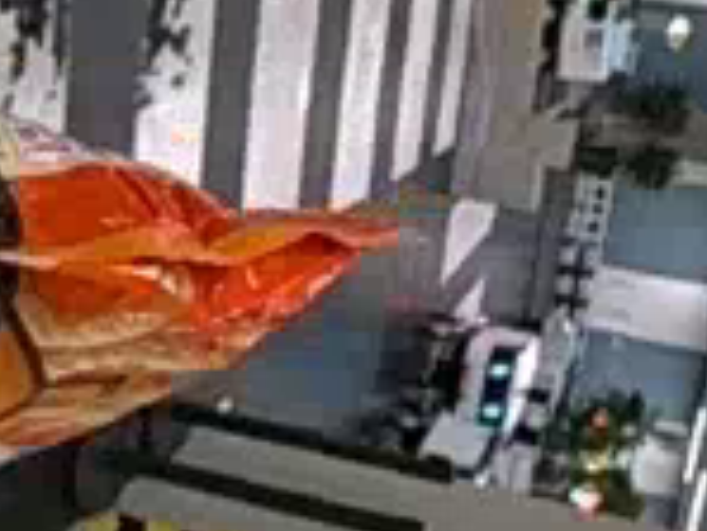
<question>whats closer to the camera the spot at 306,45 or the spot at 671,433
[A] the spot at 306,45
[B] the spot at 671,433</question>
<answer>A</answer>
<question>Compute the norm of the vector from the spot at 306,45 to the spot at 310,196.
[A] 1.23 m
[B] 0.65 m</question>
<answer>B</answer>
<question>How far away from the viewer does the spot at 310,144 sit?
[A] 3.91 m
[B] 2.67 m</question>
<answer>A</answer>
<question>Estimate the distance from the camera to the spot at 310,196.
[A] 4.03 m
[B] 6.65 m</question>
<answer>A</answer>
<question>Is the spot at 339,139 or is the spot at 604,54 the farther one from the camera?
[A] the spot at 339,139
[B] the spot at 604,54</question>
<answer>B</answer>
<question>Now find how far the spot at 310,144 is from the spot at 604,54.
[A] 9.03 m
[B] 5.69 m</question>
<answer>B</answer>
<question>Estimate how far from the lens the spot at 685,376 is.
[A] 14.25 m
[B] 7.59 m
[C] 4.05 m
[D] 26.74 m</question>
<answer>A</answer>
